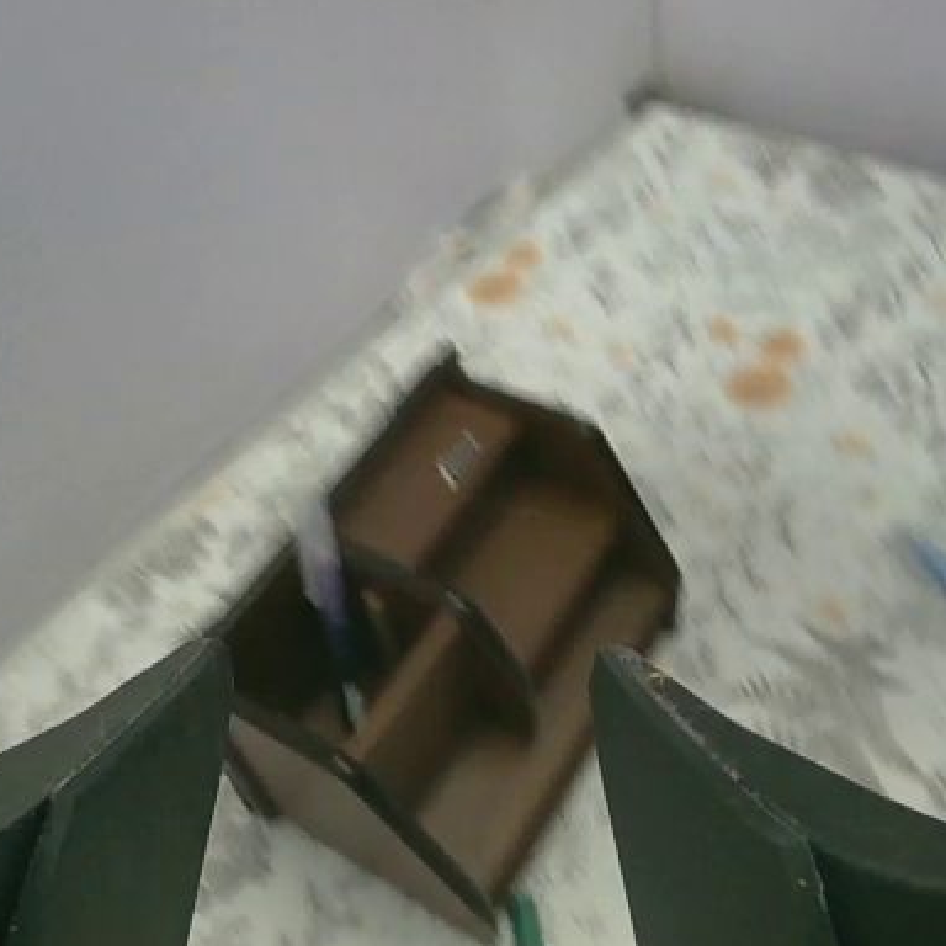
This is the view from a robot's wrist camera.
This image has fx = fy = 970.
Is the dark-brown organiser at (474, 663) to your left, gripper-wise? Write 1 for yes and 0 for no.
0
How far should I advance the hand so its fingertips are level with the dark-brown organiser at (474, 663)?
5.3 in
